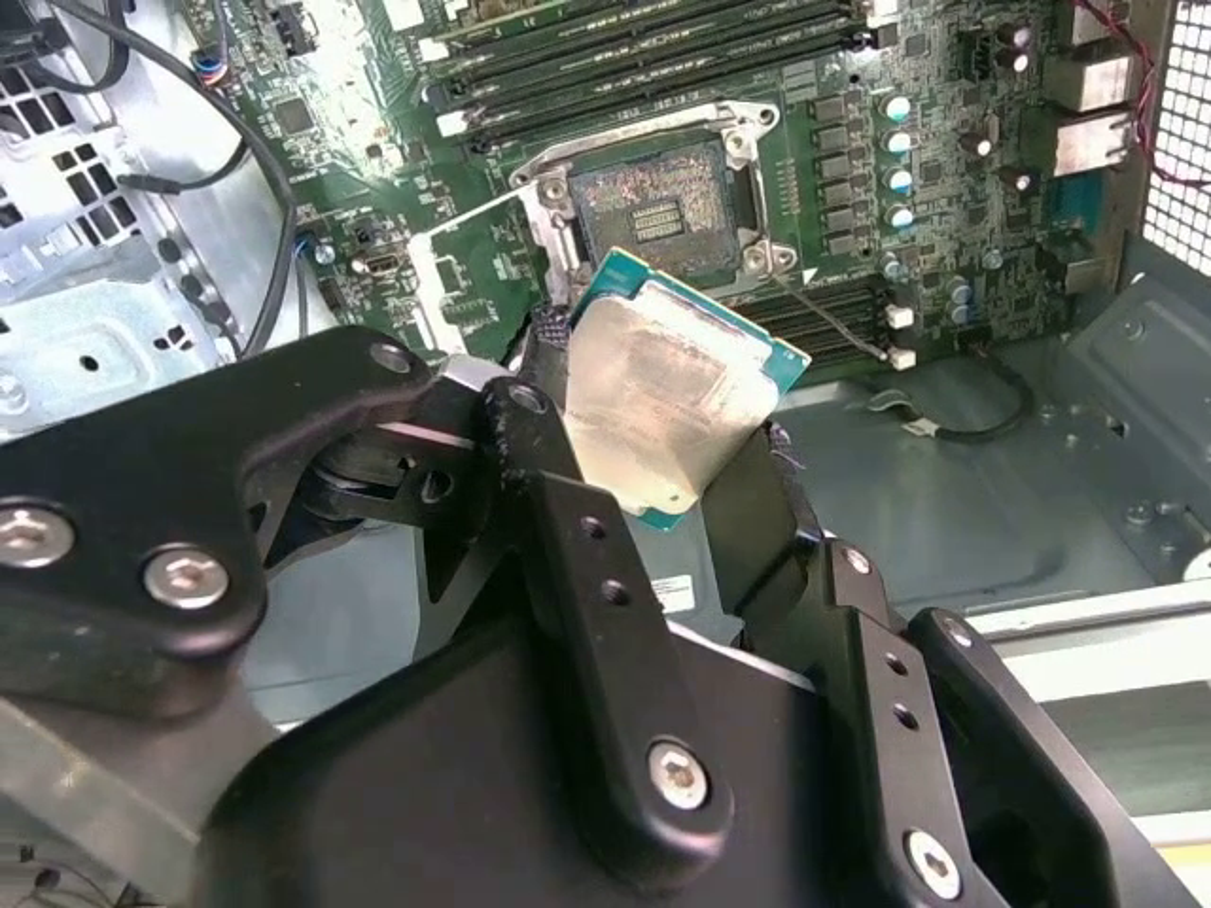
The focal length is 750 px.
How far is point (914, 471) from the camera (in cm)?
28.6
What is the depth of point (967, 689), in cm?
10.0
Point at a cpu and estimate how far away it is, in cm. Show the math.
Pixel: (672, 407)
Opposite edges: (568, 345), (738, 444)
Apparent size = √((738 - 568)² + (444 - 345)²) = 197 px
True size ≈ 3.7 cm
Depth = focal length · true size / apparent size = 750 · 3.7 / 197 = 14.1 cm
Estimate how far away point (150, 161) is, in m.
0.300
